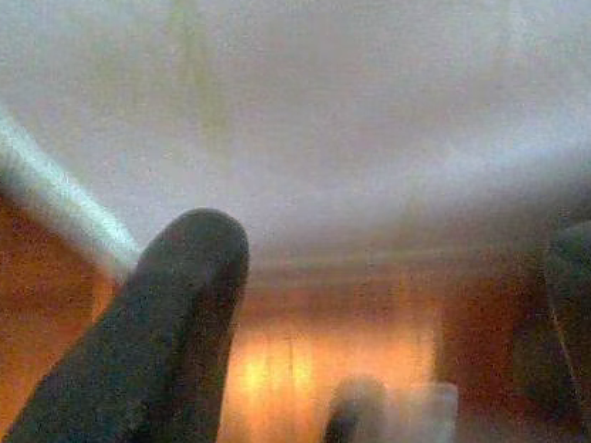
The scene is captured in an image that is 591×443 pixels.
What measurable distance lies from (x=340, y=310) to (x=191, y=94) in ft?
1.240

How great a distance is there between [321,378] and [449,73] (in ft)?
1.323

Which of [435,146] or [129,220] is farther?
[129,220]

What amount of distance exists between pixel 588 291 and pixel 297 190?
389 millimetres

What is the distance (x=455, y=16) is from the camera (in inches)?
10.73

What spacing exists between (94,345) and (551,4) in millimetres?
275

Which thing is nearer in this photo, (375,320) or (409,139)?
(409,139)

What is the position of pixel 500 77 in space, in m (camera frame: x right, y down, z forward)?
(0.119, -0.084, 0.325)

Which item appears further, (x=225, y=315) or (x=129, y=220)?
(x=129, y=220)

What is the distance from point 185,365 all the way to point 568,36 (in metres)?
0.295

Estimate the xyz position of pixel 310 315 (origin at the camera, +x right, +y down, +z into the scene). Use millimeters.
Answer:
(18, 105, 648)

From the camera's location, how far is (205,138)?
1.240ft

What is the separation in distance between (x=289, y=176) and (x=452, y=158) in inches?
4.86

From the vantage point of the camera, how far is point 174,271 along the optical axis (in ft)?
0.259

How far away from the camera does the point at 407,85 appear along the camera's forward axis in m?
0.329

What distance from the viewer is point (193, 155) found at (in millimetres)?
401

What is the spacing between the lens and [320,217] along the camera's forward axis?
0.538 metres

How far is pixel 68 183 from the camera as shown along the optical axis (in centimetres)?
43.6

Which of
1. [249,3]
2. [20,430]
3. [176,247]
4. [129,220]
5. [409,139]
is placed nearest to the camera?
[20,430]

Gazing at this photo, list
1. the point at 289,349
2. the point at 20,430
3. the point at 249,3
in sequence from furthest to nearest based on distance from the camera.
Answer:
the point at 289,349, the point at 249,3, the point at 20,430

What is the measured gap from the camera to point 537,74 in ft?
1.062

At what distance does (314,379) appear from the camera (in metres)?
0.628

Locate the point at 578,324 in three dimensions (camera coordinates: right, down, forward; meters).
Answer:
(0.045, 0.016, 0.087)
